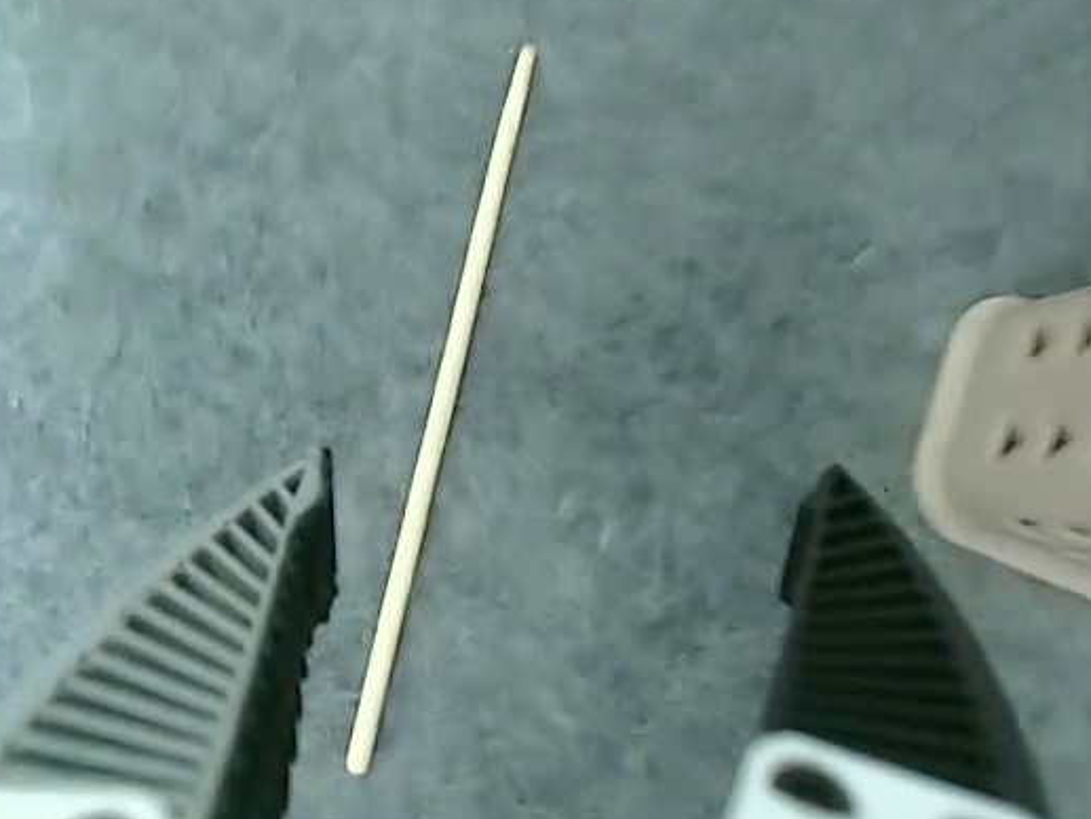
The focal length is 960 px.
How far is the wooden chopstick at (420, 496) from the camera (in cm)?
23.5
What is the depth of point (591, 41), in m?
0.237
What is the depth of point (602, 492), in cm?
24.3
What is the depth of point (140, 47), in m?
0.225
